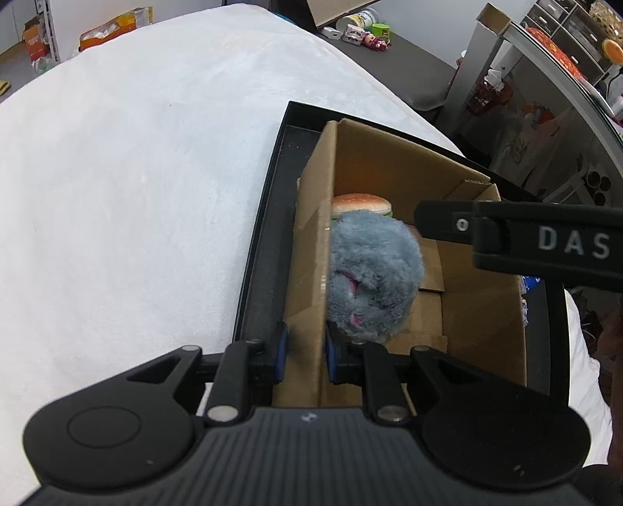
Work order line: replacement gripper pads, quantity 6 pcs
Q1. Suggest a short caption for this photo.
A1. Gripper at a box of soft toys

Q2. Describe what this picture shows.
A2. A black gripper reaches over an open brown box holding a fluffy grey item and what looks like a toy burger, with the box set in a black tray on a white-covered surface.

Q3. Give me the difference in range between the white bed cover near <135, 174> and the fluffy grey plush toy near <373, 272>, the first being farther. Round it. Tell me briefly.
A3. Approximately 7cm.

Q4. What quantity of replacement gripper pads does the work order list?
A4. 6 pcs

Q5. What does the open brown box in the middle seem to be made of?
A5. It seems to be made of cardboard.

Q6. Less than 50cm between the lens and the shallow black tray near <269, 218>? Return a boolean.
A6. True

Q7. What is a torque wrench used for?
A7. It is used to tighten a bolt or nut to a set amount of torque.

